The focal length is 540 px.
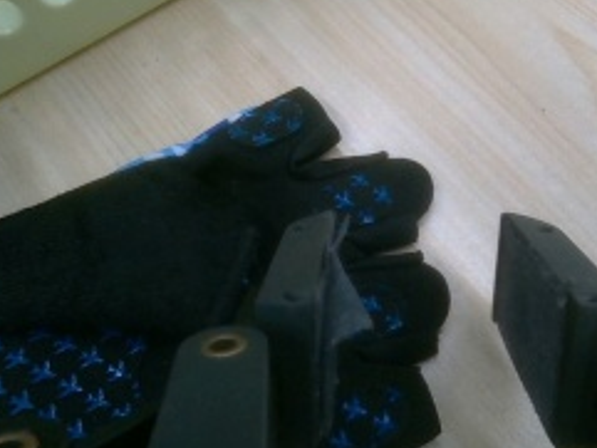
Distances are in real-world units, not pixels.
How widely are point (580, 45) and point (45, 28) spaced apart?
0.147 meters

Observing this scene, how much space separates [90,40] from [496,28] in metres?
0.117

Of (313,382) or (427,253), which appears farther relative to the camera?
(427,253)

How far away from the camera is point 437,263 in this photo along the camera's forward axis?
0.123m

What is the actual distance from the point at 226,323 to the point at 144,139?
0.241 ft

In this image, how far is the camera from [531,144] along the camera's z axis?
0.134 metres

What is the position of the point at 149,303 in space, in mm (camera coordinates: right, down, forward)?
(-26, 14, 99)

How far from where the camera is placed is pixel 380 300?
9.8 centimetres

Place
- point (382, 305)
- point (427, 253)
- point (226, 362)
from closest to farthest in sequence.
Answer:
1. point (226, 362)
2. point (382, 305)
3. point (427, 253)

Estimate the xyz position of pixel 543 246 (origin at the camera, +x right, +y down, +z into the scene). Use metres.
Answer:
(0.038, 0.003, 0.079)

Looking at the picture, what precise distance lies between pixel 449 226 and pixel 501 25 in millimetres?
66

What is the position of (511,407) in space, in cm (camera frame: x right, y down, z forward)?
(4.6, 4.0, 11.2)

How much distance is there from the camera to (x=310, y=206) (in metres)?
0.111

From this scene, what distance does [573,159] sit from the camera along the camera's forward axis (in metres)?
0.131

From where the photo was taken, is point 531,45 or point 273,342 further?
point 531,45

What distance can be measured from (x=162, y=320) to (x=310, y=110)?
0.063 m

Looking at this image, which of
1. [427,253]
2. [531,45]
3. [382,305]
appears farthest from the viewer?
[531,45]

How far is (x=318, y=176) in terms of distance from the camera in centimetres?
11.5

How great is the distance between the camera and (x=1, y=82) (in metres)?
0.157

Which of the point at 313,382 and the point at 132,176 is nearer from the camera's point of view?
the point at 313,382

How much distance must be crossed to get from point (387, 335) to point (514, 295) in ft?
0.076

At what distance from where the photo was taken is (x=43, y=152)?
0.510ft

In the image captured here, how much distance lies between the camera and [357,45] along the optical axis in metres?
0.154
